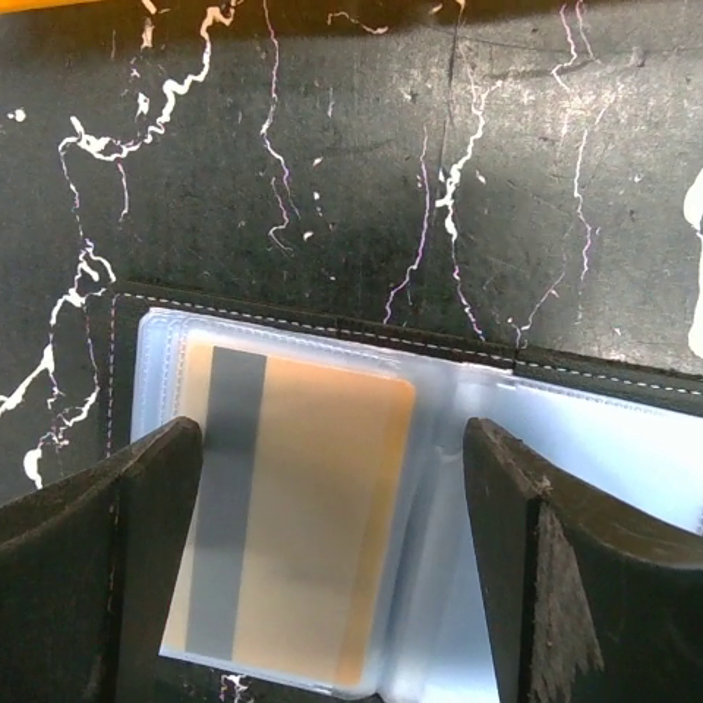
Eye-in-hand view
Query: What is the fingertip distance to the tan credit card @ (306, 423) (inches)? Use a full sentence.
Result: The distance from the fingertips to the tan credit card @ (306, 423) is 0.3 inches.
